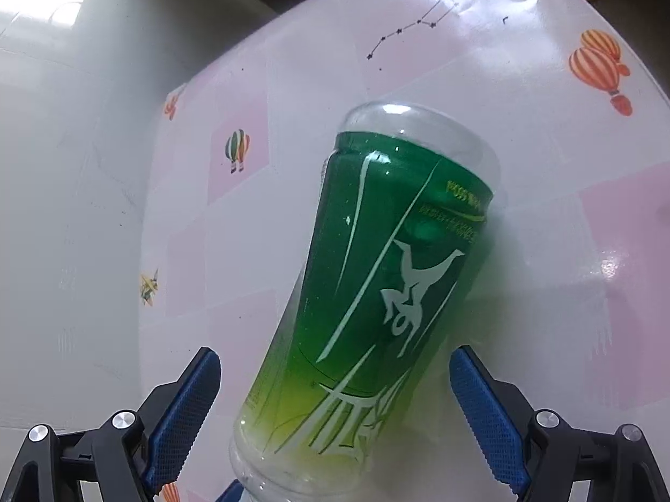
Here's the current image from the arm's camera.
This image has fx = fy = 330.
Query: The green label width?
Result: 5.0cm.
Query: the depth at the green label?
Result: 9.6cm.
